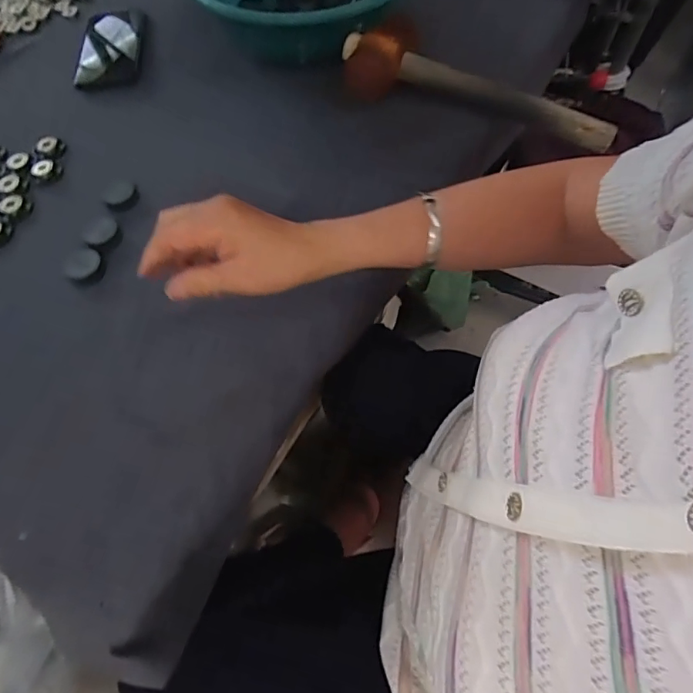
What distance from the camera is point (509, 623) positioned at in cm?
22.3

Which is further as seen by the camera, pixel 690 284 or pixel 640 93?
pixel 640 93

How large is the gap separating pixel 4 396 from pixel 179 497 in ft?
0.581

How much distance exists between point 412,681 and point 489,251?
0.328m

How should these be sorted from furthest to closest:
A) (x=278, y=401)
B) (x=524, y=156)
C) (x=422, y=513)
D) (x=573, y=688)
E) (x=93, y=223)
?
(x=524, y=156) → (x=93, y=223) → (x=278, y=401) → (x=422, y=513) → (x=573, y=688)

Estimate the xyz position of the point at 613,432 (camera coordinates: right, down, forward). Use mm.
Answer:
(105, 33, 198)

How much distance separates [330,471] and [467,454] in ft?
1.845

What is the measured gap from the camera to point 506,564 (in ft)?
0.771

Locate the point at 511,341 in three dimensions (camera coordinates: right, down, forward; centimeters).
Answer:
(9.6, -0.4, 28.9)

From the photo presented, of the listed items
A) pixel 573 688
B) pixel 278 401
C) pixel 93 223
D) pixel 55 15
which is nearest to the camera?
pixel 573 688

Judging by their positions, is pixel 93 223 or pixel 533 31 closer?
pixel 93 223

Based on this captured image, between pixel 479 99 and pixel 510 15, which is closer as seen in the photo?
pixel 479 99

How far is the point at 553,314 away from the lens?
0.977 feet

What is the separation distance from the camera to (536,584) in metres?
0.216

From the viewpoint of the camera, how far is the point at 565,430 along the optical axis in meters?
0.222

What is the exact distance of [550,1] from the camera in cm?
64.9

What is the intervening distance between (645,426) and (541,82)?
0.814 metres

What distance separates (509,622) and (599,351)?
0.412ft

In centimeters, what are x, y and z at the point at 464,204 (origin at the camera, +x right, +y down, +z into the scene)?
(9.2, -11.2, 37.7)

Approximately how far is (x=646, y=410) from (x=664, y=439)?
14mm

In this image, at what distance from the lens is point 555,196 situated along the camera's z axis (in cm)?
36.1

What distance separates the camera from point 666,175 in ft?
0.849

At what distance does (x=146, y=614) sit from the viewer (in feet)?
1.077
